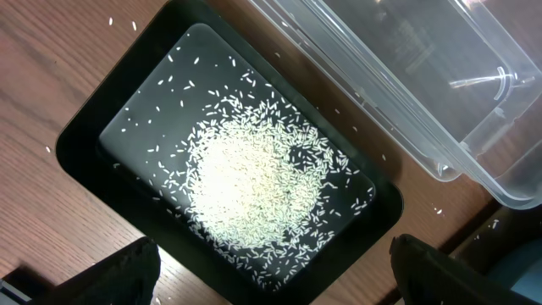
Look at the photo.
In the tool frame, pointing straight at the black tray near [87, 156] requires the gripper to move down.
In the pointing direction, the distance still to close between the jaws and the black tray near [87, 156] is 16 centimetres.
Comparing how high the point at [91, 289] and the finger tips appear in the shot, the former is lower.
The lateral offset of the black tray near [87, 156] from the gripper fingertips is 18 centimetres left.
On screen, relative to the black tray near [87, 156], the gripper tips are lower.
